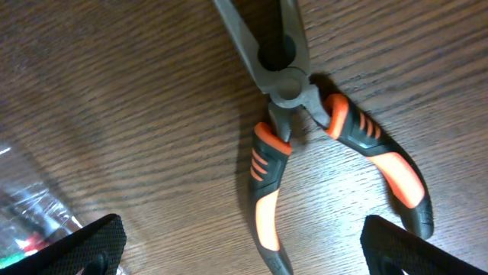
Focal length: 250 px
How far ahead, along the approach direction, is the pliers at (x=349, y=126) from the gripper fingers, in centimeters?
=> 2.1 centimeters
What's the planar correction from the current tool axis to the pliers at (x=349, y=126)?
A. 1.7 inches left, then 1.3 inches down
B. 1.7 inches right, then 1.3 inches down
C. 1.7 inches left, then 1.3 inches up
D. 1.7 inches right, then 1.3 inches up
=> D
